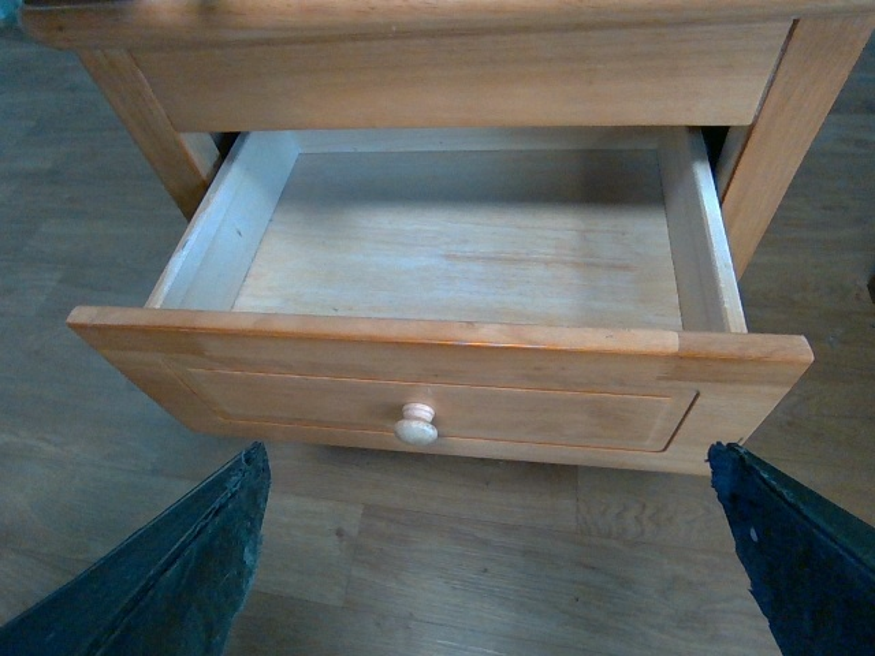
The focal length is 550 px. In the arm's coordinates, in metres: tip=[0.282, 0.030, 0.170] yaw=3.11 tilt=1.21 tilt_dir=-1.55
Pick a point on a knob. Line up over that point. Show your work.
Knob: pixel (414, 429)
Spot straight below the gripper: below the image
Error right in the image ≈ -0.044 m
Error up in the image ≈ 0.103 m
Image right, in the arm's axes = (cos(yaw), sin(yaw)) = (cos(3.11), sin(3.11)) = (-1.000, 0.032)
Image up, in the arm's axes = (-sin(yaw), cos(yaw)) = (-0.032, -1.000)
Move = error right × image right + error up × image up = -0.044 × (-1.000, 0.032) + 0.103 × (-0.032, -1.000) = (0.041, -0.104) m
Target = tip + move = (0.282, 0.030) + (0.041, -0.104) = (0.323, -0.074) m
Length of the move = √(0.041² + (-0.104)²) = 0.112 m
Lined up already (within 0.02 m)? 0.112 ≥ 0.02, so no
